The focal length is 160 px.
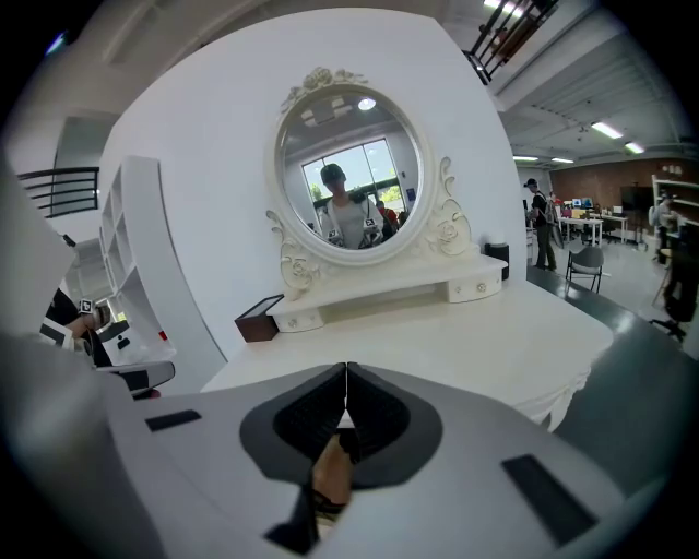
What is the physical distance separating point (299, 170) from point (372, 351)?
0.599m

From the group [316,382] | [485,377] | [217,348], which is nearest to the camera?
[316,382]

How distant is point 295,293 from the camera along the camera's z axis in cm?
55.9

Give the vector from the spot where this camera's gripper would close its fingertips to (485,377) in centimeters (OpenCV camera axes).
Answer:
(22.9, 9.9, 9.3)

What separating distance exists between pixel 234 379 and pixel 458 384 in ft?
1.677

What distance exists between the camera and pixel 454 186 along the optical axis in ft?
1.350

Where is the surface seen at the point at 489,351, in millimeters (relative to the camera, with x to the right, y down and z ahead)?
(263, 126, 239)

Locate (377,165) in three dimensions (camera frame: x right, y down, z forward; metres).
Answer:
(0.093, -0.384, 0.466)

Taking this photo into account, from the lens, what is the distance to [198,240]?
0.640 meters

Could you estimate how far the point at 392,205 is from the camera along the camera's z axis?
0.499 meters

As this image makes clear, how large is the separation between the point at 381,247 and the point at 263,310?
44.6 centimetres

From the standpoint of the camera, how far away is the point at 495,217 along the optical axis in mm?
431

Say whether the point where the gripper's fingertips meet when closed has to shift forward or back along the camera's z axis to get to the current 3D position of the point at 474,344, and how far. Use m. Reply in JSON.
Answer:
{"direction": "forward", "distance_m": 0.162}

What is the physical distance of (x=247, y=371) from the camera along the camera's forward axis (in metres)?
0.375

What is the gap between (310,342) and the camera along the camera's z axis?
1.460 ft

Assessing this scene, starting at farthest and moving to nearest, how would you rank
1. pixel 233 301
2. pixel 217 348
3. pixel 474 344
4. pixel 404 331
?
1. pixel 217 348
2. pixel 233 301
3. pixel 404 331
4. pixel 474 344

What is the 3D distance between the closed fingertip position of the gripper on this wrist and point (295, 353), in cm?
36.1

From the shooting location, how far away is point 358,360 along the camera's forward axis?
330mm

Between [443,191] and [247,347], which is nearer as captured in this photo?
[443,191]

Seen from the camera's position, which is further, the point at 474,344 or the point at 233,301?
the point at 233,301

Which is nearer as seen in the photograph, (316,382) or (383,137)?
(316,382)

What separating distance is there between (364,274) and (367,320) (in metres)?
0.151

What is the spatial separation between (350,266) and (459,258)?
35.6 cm

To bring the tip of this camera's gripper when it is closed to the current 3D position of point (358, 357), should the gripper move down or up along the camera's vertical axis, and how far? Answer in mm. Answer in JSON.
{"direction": "down", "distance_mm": 109}

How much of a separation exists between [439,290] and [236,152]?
0.912 m

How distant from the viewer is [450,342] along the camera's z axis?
11.72 inches

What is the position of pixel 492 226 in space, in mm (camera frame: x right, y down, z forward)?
(486, -193, 439)
